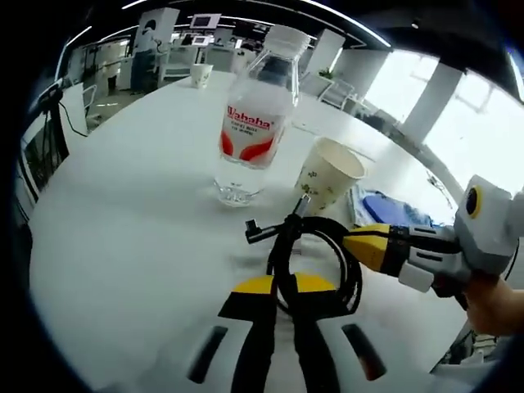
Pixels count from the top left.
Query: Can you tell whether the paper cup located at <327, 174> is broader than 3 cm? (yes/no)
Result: Yes
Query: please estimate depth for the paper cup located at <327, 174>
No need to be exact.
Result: 17 cm
